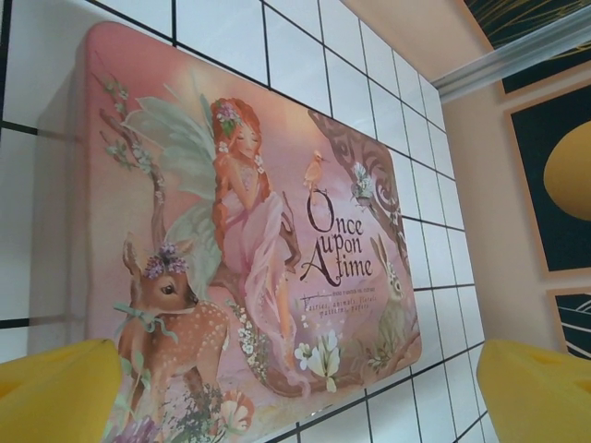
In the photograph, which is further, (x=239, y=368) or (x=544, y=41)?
(x=544, y=41)

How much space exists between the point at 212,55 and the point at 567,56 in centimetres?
68.3

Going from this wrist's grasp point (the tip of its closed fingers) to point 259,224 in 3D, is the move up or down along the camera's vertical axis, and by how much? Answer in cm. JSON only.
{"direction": "up", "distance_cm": 3.4}

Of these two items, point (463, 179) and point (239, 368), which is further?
point (463, 179)

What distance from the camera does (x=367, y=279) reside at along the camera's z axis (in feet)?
0.817

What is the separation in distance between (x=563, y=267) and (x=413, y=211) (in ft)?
1.044

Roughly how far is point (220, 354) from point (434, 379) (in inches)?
16.18

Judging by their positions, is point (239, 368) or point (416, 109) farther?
point (416, 109)

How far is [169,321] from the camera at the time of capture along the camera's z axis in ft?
0.459

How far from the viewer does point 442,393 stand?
0.481m

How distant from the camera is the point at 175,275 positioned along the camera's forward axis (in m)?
0.146

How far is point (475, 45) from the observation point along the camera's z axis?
0.683 meters

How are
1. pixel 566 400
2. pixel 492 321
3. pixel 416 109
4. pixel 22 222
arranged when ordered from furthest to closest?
1. pixel 492 321
2. pixel 416 109
3. pixel 22 222
4. pixel 566 400

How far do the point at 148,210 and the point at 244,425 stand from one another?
98 millimetres

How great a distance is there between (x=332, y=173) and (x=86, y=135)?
153 mm

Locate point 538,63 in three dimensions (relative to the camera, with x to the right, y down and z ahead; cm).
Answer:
(46.2, -30.2, 68.1)

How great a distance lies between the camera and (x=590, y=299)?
59.5cm

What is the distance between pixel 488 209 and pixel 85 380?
76.1 centimetres

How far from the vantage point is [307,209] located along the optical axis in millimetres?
219

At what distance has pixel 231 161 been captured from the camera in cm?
18.0

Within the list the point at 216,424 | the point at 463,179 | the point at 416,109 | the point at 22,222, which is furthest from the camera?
the point at 463,179

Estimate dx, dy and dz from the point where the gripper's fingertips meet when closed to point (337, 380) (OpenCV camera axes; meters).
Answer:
(0.023, 0.055, 0.112)

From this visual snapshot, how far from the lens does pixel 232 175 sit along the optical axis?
7.05 inches

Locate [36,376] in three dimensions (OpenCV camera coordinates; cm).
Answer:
(-5.1, 3.0, 7.2)

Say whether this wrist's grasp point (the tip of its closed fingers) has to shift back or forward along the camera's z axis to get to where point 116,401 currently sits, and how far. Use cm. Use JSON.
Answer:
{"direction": "forward", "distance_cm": 2.6}

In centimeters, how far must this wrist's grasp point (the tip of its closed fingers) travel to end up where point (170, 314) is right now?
6.8

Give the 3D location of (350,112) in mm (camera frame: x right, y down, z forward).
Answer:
(71, -139, 456)
